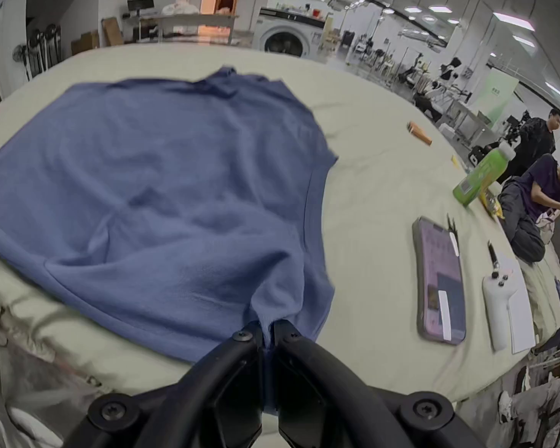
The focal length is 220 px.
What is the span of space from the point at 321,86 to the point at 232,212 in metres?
0.560

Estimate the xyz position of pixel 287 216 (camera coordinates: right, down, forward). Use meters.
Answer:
(0.007, -0.008, 0.218)

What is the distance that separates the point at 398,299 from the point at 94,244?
0.990ft

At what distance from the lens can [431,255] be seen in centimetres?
22.6

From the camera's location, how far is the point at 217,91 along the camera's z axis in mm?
346

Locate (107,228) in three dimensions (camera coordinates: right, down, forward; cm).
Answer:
(-16.5, 0.3, 16.4)

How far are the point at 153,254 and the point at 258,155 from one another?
0.600 ft

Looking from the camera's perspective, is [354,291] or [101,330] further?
[354,291]

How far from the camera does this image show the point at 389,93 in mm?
828

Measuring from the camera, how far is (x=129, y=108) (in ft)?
0.963

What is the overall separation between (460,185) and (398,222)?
0.924ft

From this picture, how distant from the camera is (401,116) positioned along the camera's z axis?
61.7 cm

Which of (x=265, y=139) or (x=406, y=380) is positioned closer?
(x=406, y=380)

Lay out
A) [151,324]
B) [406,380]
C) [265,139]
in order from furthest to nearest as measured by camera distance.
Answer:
[265,139], [406,380], [151,324]

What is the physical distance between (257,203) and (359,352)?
17.0 cm

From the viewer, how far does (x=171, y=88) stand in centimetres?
34.9

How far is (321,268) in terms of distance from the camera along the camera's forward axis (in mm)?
187

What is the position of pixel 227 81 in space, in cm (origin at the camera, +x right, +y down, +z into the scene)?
(-9.8, -27.0, 34.6)

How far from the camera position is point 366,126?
43.3 cm

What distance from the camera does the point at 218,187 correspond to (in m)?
0.222

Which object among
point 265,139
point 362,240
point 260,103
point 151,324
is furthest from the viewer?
point 260,103

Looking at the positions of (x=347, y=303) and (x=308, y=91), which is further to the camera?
(x=308, y=91)

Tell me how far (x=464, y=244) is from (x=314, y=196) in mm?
289
